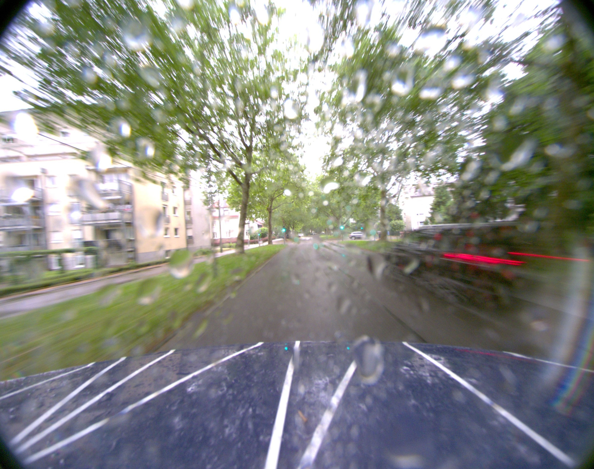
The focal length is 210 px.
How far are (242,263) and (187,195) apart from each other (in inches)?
881

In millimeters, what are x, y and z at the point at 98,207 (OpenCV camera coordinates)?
(-19719, -2887, 20641)

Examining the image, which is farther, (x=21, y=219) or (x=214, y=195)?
(x=21, y=219)

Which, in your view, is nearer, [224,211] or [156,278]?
[156,278]

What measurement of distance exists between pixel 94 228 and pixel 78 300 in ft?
62.5

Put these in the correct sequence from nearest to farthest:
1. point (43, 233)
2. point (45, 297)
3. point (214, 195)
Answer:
point (45, 297), point (214, 195), point (43, 233)

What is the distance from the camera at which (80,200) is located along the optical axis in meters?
19.2

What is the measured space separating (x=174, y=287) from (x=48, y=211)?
24.9 meters

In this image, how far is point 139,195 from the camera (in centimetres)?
2101

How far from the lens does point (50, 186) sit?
20666mm

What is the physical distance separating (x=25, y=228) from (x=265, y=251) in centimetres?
2226

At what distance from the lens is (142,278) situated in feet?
34.7

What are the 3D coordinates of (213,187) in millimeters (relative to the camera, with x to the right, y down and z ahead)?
(-7076, -4136, 17523)

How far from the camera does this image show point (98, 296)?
6914 mm

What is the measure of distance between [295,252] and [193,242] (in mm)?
17246

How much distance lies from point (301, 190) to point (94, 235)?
980 inches

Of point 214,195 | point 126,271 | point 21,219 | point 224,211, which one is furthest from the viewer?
point 224,211

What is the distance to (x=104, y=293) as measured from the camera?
23.5ft

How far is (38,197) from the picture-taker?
65.8ft

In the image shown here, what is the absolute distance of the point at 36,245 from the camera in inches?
778

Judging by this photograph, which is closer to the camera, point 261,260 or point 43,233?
point 261,260

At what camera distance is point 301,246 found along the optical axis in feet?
97.4

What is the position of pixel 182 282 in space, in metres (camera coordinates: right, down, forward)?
(-4.41, 1.72, 7.93)
